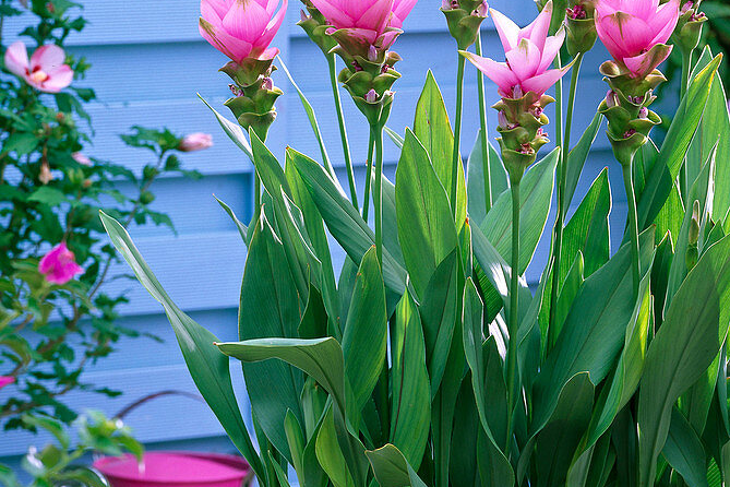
> From where this photo was taken, how far away is the green leaf at pixel (193, 349)?
188 cm
> I need the actual distance from point (366, 370) to the green leaf at pixel (193, 349), not the on-screen one.
15 cm
> How far back from the lens is point (49, 133)?
250 cm
> How much distance separates the camera from point (413, 278)?
186 cm
> Is point (366, 370) less than 70 cm away from where the picture was taken?
no
